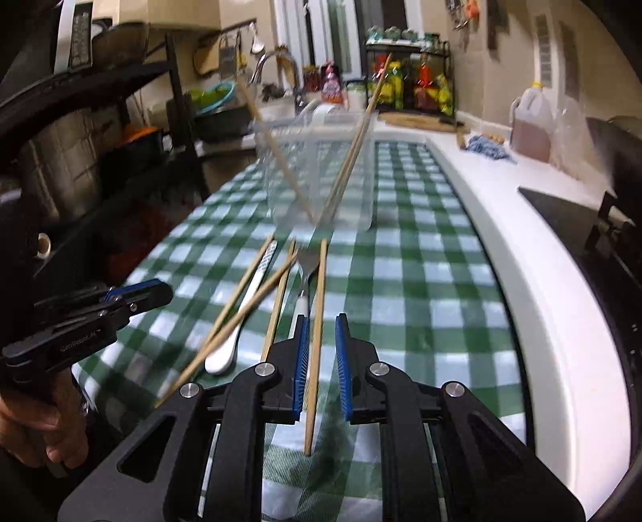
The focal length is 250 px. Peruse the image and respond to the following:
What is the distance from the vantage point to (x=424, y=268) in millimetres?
259

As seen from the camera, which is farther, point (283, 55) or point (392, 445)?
point (283, 55)

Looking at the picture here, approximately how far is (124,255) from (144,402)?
685 mm

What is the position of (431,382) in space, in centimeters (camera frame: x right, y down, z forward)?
(8.6, 9.3, 16.2)

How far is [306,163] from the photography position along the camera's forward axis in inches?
11.23

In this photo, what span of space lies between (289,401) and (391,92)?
3.831 feet

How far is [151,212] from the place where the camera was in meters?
0.714

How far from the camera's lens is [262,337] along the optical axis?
0.211m

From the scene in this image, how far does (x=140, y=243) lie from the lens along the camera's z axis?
2.253 ft

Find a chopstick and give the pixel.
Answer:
(314,341)

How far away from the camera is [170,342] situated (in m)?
0.209

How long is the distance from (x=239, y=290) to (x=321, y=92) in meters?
1.148

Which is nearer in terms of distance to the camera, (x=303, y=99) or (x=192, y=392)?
(x=192, y=392)

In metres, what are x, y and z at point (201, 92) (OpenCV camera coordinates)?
(-0.661, -0.944, 1.012)

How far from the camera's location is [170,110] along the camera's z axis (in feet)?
2.572

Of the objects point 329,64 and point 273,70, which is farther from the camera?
point 273,70

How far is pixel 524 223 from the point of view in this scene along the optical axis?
0.221 metres

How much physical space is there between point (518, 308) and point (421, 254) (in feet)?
0.443
